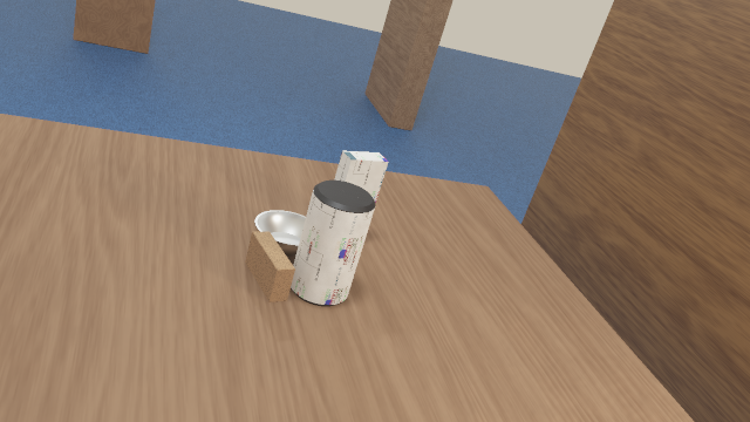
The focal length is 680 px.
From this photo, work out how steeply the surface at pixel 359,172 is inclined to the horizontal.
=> 90°
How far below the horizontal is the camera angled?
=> 25°
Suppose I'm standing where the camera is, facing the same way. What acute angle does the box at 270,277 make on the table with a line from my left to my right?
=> 61°
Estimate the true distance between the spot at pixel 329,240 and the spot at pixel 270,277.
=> 3 in
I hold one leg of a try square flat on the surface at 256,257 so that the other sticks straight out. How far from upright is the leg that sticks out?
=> 90°
